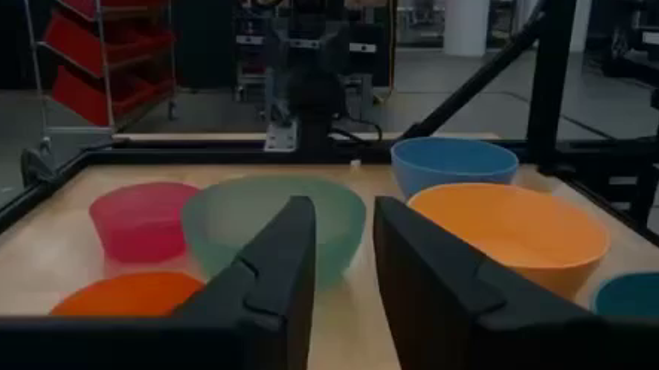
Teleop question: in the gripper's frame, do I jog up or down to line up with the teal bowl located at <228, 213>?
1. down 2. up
1. down
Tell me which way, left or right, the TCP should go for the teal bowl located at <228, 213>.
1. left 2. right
1. left
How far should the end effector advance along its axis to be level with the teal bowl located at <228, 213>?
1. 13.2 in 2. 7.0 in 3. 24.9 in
1. 13.2 in
